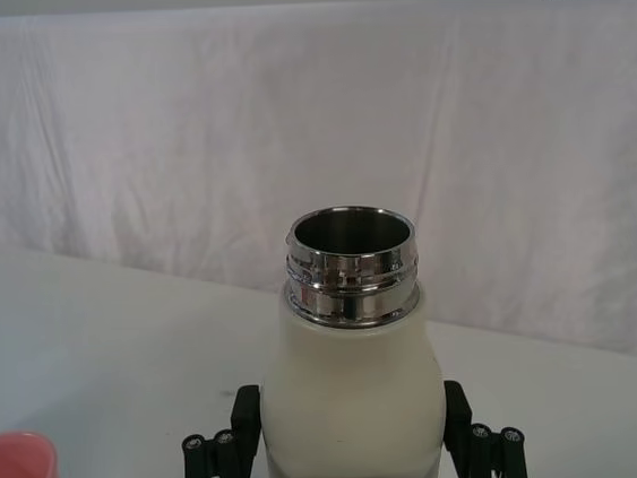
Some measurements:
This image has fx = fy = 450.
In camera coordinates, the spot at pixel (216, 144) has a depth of 21.8 inches.
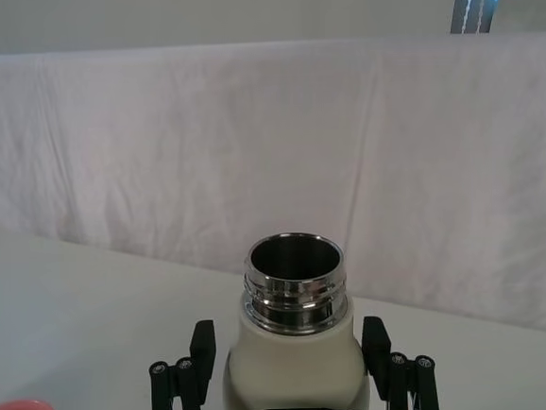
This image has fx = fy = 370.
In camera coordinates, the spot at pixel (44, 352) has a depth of 16.0 inches.
